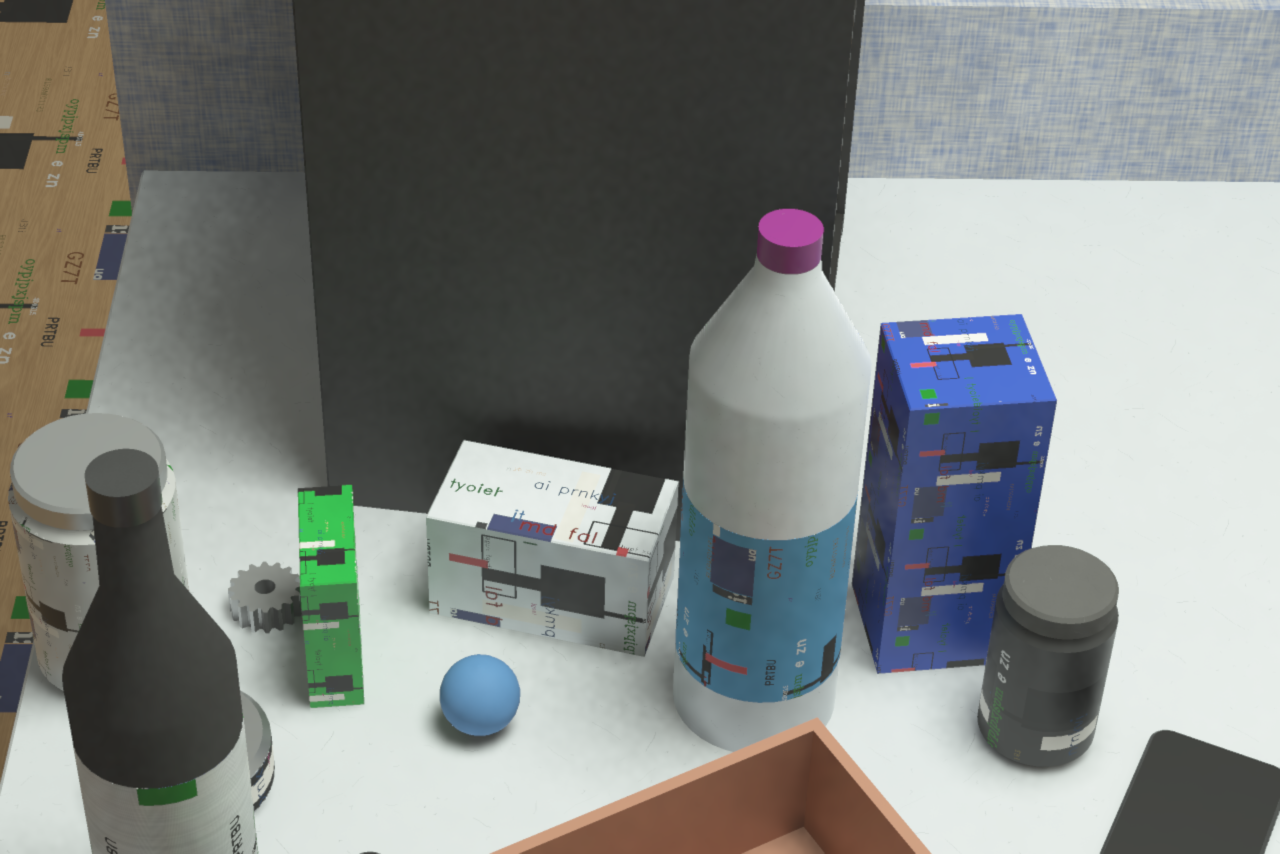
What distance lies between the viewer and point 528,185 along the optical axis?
1.30 metres

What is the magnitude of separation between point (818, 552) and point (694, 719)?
5.62 inches

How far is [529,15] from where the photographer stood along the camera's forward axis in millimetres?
1239

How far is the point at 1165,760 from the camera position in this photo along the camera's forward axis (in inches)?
52.00

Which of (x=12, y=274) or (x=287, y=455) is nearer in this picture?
(x=287, y=455)

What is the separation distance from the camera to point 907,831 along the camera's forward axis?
1189 millimetres

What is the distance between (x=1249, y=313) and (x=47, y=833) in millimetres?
832

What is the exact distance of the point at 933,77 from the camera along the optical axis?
1.69 meters

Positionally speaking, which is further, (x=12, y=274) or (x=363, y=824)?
(x=12, y=274)

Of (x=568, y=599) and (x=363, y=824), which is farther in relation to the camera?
(x=568, y=599)

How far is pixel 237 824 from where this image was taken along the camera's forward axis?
3.760 ft

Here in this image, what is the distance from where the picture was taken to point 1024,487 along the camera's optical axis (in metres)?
1.30

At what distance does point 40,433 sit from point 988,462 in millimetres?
488

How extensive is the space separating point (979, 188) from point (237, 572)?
61.8 centimetres

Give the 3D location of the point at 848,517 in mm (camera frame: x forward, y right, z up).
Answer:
(1246, 104, -45)

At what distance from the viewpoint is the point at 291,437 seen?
151.3 cm

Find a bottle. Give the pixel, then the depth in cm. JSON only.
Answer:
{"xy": [769, 495], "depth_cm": 120.8}

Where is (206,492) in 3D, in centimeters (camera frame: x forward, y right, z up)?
(147.4, -25.5, -3.8)

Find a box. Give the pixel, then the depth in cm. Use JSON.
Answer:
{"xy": [552, 547], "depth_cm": 134.4}
